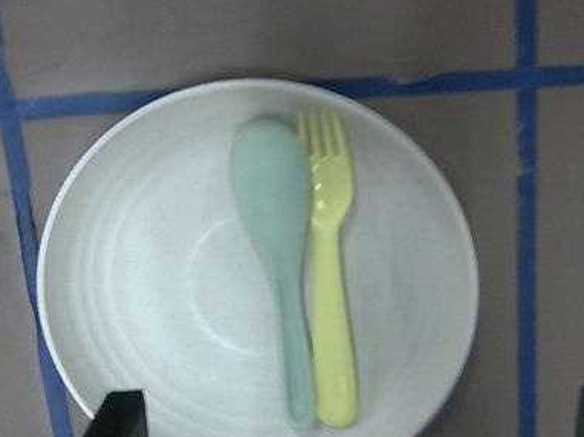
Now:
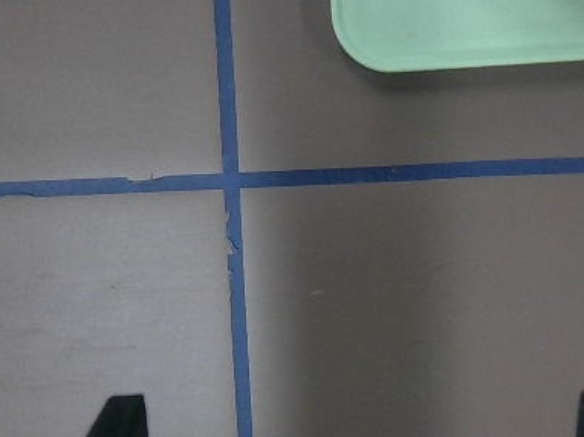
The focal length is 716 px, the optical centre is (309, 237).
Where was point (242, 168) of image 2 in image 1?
[534, 60]
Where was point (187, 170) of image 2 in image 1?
[463, 64]
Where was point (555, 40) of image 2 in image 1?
out of view
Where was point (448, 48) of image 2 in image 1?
out of view
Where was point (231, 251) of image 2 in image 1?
[513, 170]
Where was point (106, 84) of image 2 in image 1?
out of view
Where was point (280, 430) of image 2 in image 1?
[555, 395]
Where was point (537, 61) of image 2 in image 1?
out of view
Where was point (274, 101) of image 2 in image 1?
out of view
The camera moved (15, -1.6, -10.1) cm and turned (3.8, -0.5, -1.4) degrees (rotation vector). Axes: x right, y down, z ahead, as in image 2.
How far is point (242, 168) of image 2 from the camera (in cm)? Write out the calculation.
Match in image 1: (534, 60)
Lens distortion: small
With the camera's turn undone = (534, 60) rotated by (-3.8, 0.5, 1.4) degrees = (541, 115)
Parallax in x = 541 - 242 = 299 px
Pixels from centre = 541 - 309 = 232 px
Depth = (focal length * move right - pixels from centre * move ahead) / parallax = (716 * 15 - 232 * (-10.1)) / 299 = (10740 - (-2343.2)) / 299 = 13083.2 / 299 = 43.8 cm
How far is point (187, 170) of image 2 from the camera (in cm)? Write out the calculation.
Match in image 1: (463, 64)
Lens distortion: small
With the camera's turn undone = (463, 64) rotated by (-3.8, 0.5, 1.4) degrees = (471, 117)
Parallax in x = 471 - 187 = 284 px
Pixels from centre = 471 - 309 = 162 px
Depth = (focal length * move right - pixels from centre * move ahead) / parallax = (716 * 15 - 162 * (-10.1)) / 284 = (10740 - (-1636.2)) / 284 = 12376.2 / 284 = 43.6 cm
